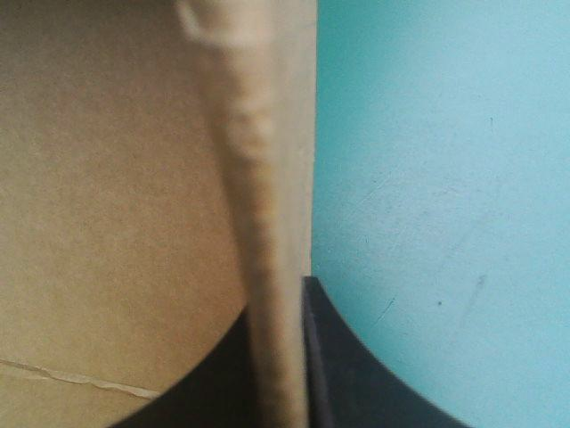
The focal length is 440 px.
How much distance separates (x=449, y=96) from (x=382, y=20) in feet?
0.371

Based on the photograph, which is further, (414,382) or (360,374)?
(414,382)

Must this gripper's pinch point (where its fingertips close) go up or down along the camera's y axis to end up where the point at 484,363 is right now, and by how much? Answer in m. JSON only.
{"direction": "down", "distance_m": 0.097}

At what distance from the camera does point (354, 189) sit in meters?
0.407

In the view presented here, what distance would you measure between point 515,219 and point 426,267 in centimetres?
8.3

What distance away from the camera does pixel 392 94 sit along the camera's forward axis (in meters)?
0.431

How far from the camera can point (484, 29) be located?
1.419 feet

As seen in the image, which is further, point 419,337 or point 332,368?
point 419,337

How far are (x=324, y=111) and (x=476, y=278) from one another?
206 mm

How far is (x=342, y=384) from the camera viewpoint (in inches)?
2.80

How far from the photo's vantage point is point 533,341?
33.6 cm

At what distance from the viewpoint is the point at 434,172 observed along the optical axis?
0.396 meters

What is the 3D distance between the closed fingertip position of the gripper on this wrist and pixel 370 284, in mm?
268

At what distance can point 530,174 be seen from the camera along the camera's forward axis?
1.238 feet

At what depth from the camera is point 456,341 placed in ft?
1.142

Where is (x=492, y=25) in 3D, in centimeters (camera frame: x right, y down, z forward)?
(20.2, -16.3, 43.2)

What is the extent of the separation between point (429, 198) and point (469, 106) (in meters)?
0.097

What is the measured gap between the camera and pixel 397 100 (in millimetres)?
427

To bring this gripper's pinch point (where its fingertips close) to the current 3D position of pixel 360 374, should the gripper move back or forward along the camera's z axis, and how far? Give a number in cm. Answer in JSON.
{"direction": "back", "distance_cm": 4.8}

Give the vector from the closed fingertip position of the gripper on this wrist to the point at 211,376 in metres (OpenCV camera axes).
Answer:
(-0.013, -0.002, -0.049)

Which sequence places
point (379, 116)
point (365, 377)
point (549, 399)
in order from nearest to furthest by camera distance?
point (365, 377) → point (549, 399) → point (379, 116)

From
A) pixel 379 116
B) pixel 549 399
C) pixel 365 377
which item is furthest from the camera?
pixel 379 116

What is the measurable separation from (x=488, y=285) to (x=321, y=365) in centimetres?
32.1

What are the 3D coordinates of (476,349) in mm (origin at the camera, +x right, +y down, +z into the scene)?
(149, 121, 343)

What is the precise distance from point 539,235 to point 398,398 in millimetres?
348

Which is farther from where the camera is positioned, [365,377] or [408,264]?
[408,264]

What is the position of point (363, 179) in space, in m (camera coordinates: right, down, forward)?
(0.074, -0.013, 0.409)
